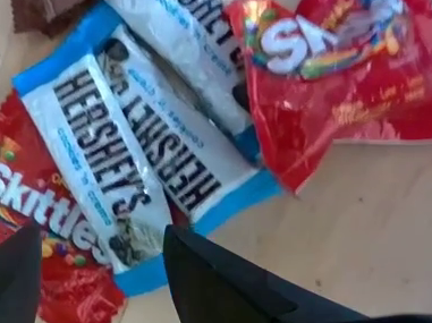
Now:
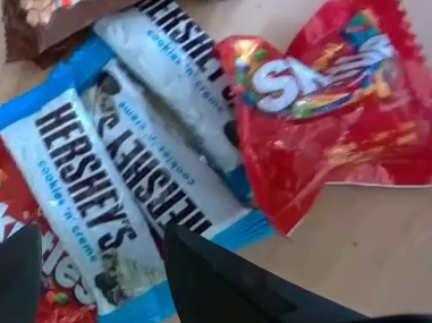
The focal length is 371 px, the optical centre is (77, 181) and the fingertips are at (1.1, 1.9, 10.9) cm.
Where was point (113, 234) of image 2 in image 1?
[127, 199]
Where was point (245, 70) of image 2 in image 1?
[254, 32]
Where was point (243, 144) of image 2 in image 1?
[252, 106]
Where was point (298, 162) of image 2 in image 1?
[306, 121]
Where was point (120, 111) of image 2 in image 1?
[130, 77]
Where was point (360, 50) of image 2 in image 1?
[370, 6]
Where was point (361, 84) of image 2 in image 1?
[370, 41]
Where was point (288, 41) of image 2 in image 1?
out of view
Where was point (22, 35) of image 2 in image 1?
[28, 4]
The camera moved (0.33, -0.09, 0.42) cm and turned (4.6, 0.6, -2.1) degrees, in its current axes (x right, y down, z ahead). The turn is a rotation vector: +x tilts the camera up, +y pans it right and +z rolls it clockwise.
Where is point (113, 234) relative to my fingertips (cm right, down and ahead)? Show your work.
In image 1: (127, 199)
Lens distortion: small
With the camera's turn undone = (127, 199) rotated by (-4.6, -0.6, 2.1) degrees = (122, 231)
Disparity in x = 122 - 113 = 9 px, too small to triangulate
Depth: about 11.8 cm
Right of the camera = (x - centre x) * depth / focal length = (113 - 77) * 11.8 / 371 = 1.1 cm
Down from the camera = (y - centre y) * depth / focal length = (234 - 181) * 11.8 / 371 = 1.7 cm
Offset = (right, down, depth) - fingertips = (1.1, 1.7, 11.8) - (1.1, 1.9, 10.9) = (0.0, -0.2, 0.9) cm
If I closed now, would that point be between the fingertips? maybe
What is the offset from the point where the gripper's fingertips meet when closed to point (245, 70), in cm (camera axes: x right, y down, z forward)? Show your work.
In image 1: (254, 32)
Lens distortion: small
With the camera's turn undone = (254, 32) rotated by (-4.6, -0.6, 2.1) degrees = (249, 72)
Disparity in x = 249 - 245 = 4 px, too small to triangulate
Depth: about 10.8 cm
Right of the camera = (x - centre x) * depth / focal length = (245 - 77) * 10.8 / 371 = 4.9 cm
Down from the camera = (y - centre y) * depth / focal length = (70 - 181) * 10.8 / 371 = -3.2 cm
Offset = (right, down, depth) - fingertips = (4.9, -3.2, 10.8) - (1.1, 1.9, 10.9) = (3.8, -5.1, -0.1) cm
If I closed now, would that point be between the fingertips? no
